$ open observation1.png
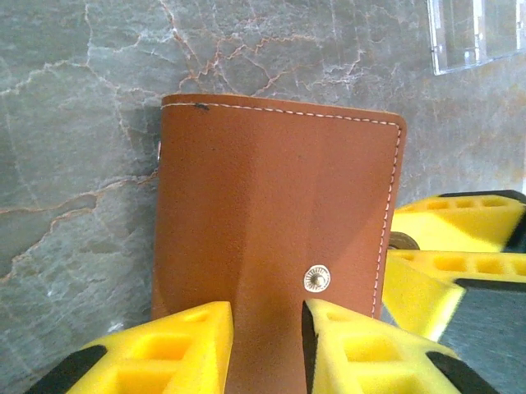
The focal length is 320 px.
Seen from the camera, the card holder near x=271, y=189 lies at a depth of 92 mm.
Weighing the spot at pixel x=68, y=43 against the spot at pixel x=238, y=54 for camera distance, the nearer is the spot at pixel x=68, y=43.
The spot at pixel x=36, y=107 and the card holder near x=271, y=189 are 65 mm apart.
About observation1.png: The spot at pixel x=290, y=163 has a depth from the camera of 93 mm.
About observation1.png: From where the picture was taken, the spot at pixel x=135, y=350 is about 69 mm away.
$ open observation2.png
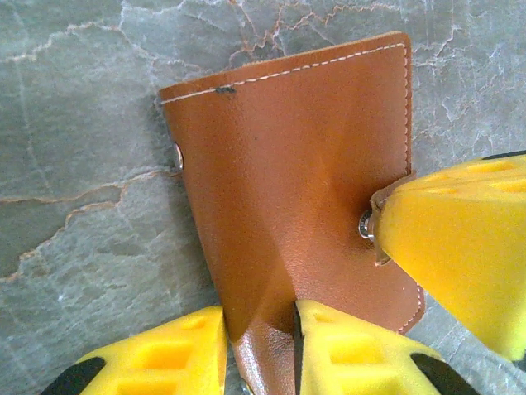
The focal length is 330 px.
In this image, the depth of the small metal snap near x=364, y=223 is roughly 102 mm.
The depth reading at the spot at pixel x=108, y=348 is 66 mm.
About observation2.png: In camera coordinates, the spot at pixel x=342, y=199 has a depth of 95 mm.
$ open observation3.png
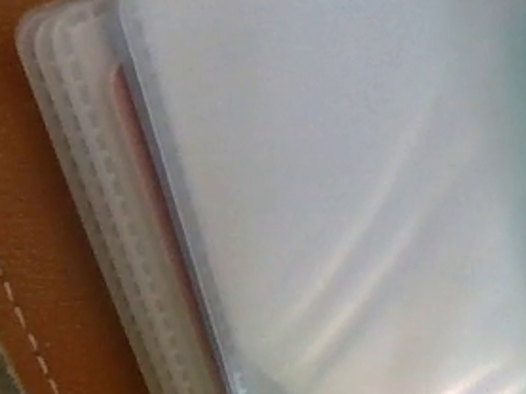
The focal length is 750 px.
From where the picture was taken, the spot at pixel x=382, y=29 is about 79 mm away.
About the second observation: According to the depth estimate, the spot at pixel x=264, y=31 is 94 mm from the camera.
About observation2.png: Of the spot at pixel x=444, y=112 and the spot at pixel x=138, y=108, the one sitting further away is the spot at pixel x=444, y=112.
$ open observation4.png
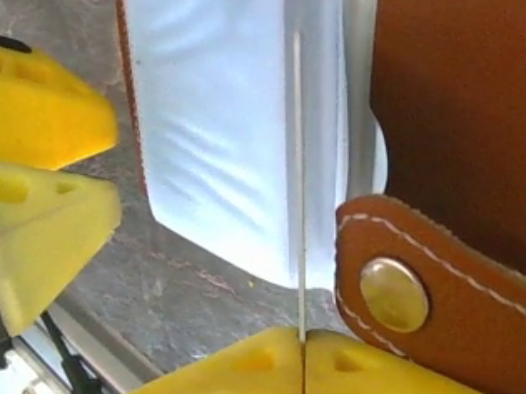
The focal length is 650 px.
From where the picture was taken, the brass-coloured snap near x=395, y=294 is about 84 mm away.
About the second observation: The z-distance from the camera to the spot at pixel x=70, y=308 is 75 mm.
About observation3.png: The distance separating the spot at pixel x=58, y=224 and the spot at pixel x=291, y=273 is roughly 25 mm.
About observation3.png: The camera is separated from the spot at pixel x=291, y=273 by 79 mm.
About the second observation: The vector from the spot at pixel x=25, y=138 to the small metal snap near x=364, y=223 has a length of 91 mm.
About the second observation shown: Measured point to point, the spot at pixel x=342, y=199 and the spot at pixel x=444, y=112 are 96 mm apart.
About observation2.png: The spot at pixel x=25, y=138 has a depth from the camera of 66 mm.
